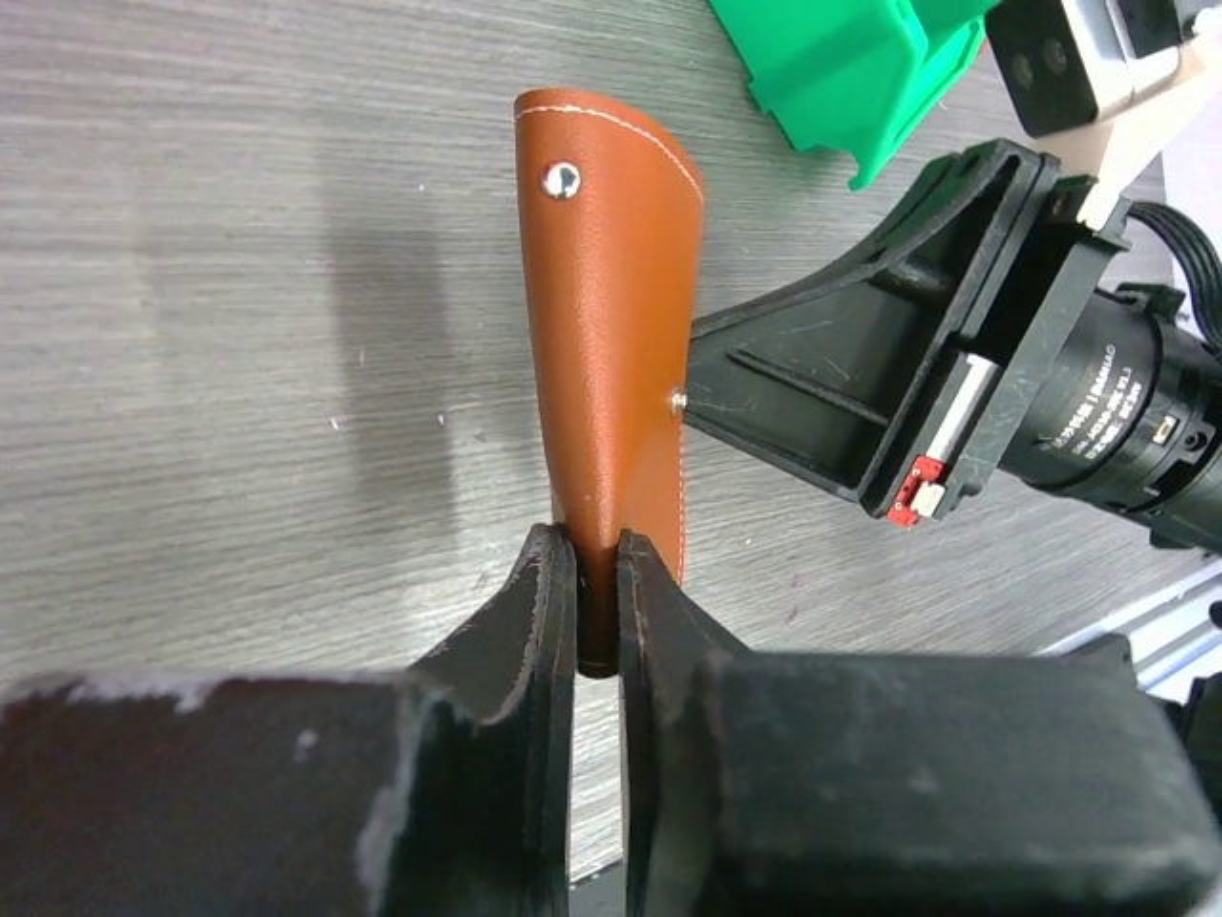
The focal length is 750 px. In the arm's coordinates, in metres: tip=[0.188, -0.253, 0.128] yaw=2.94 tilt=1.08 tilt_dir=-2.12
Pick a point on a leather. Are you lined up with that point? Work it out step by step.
Leather: at (608, 253)
Where the gripper would land if lowered straight down: (410, 548)
Offset right in the image: about -0.010 m (as if seen from straight overhead; perspective puts the point's pixel right of the landing spot)
Offset up in the image: about 0.053 m
Image right, in the arm's axes = (cos(yaw), sin(yaw)) = (cos(2.94), sin(2.94)) = (-0.980, 0.200)
Image up, in the arm's axes = (-sin(yaw), cos(yaw)) = (-0.200, -0.980)
Move = offset right * image right + offset up * image up = -0.010 * (-0.980, 0.200) + 0.053 * (-0.200, -0.980) = (-0.001, -0.054) m
New position = tip + move = (0.188, -0.253) + (-0.001, -0.054) = (0.187, -0.307) m
Distance to move = sqrt((-0.001)^2 + (-0.054)^2) = 0.054 m
Lined up (within 0.02 m)? 0.054 >= 0.02, so no
